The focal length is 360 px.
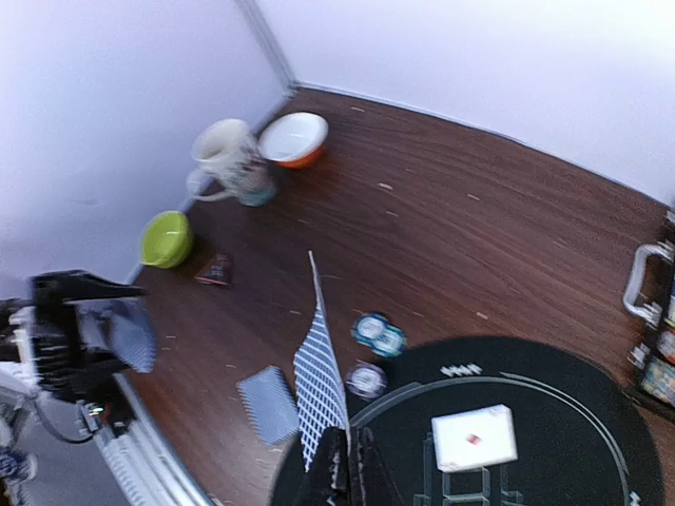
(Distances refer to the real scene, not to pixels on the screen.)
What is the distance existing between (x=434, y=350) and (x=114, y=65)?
68.9 centimetres

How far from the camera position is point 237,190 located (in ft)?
1.946

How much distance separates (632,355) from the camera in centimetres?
32.0

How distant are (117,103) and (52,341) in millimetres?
492

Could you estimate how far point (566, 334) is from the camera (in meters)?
0.367

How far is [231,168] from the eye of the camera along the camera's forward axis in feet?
1.750

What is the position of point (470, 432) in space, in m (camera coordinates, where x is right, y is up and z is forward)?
(0.145, -0.206, 0.351)

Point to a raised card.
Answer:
(316, 368)

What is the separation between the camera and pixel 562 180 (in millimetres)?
469

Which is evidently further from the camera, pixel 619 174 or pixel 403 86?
pixel 403 86

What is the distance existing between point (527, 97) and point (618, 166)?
17.4 cm

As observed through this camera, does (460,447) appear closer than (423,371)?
Yes

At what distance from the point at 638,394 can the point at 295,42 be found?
0.882 metres

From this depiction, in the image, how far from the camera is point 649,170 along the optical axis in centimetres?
37.5

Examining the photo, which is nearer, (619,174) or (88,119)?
(619,174)

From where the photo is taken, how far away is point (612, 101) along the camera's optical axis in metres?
0.350

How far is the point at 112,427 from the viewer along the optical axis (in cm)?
50.8

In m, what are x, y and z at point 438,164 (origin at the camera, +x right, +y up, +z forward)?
(0.157, 0.139, 0.562)
